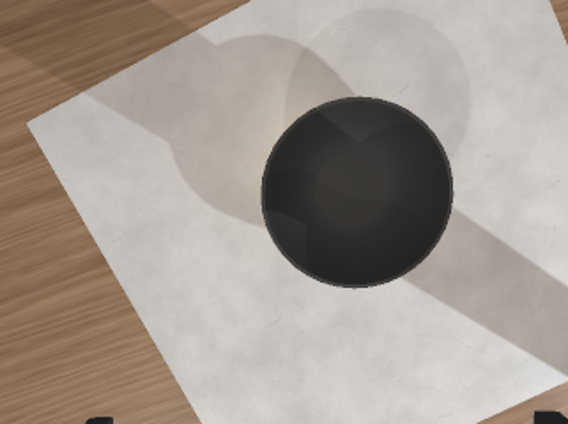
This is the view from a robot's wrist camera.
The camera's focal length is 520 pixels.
> Along the direction of approach, how far does the bowl seen at (x=356, y=193) lie ahead of the tips? [m]
0.323 m
> Is the bowl seen at (x=356, y=193) on the gripper's line, within 0.03 m?
no
> Tell me the sideways distance I'd have to cover to line up with the surface at (x=75, y=135). [m]
left by 0.189 m
> Advance the TCP 0.22 m along its approach direction: would it remain short of the surface at (x=222, y=112)?
yes
> In the camera's picture, would you move the gripper up or down to point at the surface at (x=75, y=135)?
up
> You're looking through the wrist camera. How would you move to aim straight at the surface at (x=222, y=112)? [m]
left by 0.063 m, then up by 0.081 m
> What's the along-axis gap between the gripper tips and the surface at (x=75, y=135)? [m]
0.326 m
